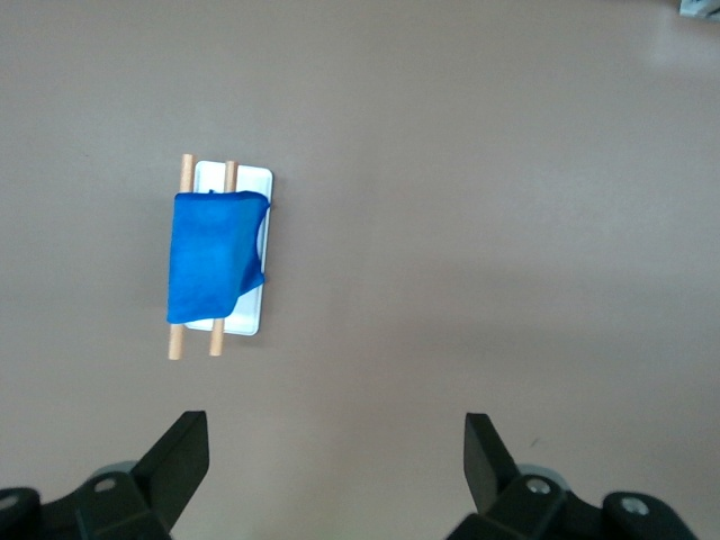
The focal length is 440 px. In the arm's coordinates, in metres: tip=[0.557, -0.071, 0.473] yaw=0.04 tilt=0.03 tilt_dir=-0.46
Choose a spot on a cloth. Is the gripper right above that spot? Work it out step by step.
Cloth: at (216, 269)
Going straight down, the gripper lands at: (349, 284)
Offset right in the picture ≈ -0.157 m
Offset up in the picture ≈ 0.036 m
Picture right, in the arm's axes = (cos(yaw), sin(yaw)) = (cos(0.04), sin(0.04)) = (0.999, 0.040)
Picture up, in the arm's axes = (-sin(yaw), cos(yaw)) = (-0.040, 0.999)
Move = offset right × picture right + offset up × picture up = -0.157 × (0.999, 0.040) + 0.036 × (-0.040, 0.999) = (-0.158, 0.030) m
Goal = tip + move = (0.557, -0.071) + (-0.158, 0.030) = (0.399, -0.041) m
Length of the move = √((-0.158)² + 0.030²) = 0.161 m
Lined up (within 0.02 m)? 0.161 ≥ 0.02, so no
